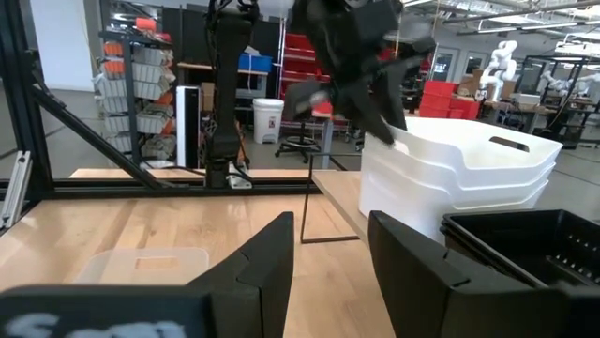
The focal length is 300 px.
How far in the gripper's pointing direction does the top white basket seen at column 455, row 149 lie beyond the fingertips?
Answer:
Roughly 0.170 meters.
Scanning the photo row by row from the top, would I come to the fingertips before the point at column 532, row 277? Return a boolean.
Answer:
True.
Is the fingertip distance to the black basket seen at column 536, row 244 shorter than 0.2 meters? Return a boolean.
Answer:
False
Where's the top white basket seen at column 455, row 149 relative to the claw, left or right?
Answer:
Right.
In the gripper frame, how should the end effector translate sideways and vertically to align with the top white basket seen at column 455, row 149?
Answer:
0.130 meters right / 0.023 meters down.
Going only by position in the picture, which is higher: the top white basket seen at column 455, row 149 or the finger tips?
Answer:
The top white basket seen at column 455, row 149.
